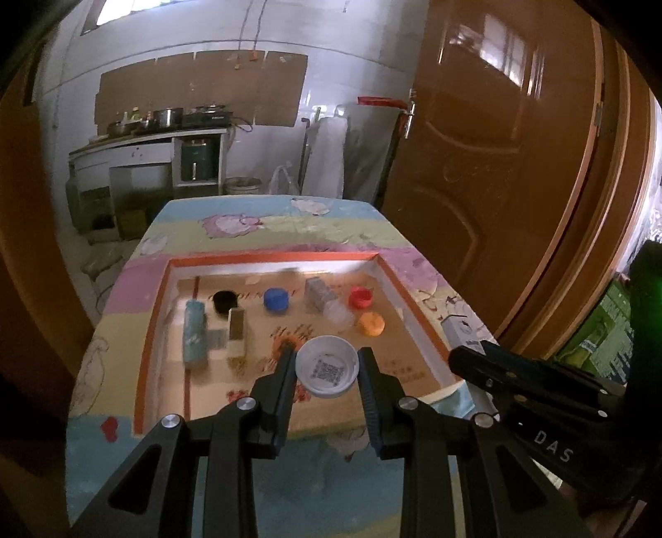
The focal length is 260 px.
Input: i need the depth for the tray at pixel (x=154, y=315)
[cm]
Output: Around 21.8 centimeters.
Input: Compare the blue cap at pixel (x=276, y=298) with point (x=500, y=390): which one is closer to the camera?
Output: That would be point (x=500, y=390).
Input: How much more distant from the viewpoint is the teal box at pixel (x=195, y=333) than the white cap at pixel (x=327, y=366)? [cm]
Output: The gap is 11.0 centimeters.
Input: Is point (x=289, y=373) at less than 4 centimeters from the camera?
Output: No.
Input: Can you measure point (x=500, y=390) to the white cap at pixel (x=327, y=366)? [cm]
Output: Approximately 9.2 centimeters.
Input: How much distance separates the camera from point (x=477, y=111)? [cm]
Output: Somewhere near 53.5 centimeters.
